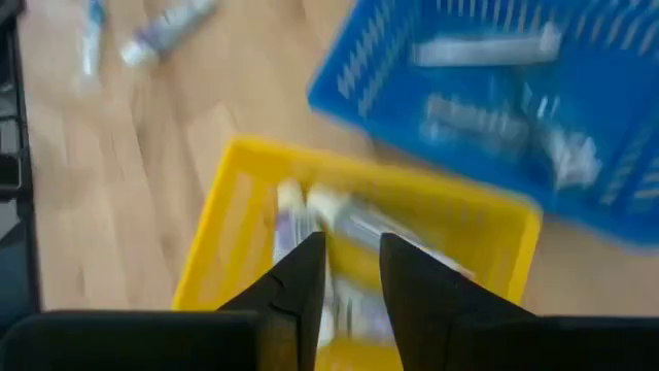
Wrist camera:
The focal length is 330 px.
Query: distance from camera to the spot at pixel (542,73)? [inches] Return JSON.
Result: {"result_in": 7.0}
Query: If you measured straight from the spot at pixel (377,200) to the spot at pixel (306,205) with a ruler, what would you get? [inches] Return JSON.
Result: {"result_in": 1.6}
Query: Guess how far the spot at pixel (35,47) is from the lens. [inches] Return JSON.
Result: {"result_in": 15.7}
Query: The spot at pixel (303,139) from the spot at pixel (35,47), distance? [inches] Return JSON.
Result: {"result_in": 15.7}
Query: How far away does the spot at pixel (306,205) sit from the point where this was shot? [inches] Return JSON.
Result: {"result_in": 7.3}
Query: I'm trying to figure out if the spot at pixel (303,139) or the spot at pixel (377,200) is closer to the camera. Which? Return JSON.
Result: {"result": "spot at pixel (377,200)"}
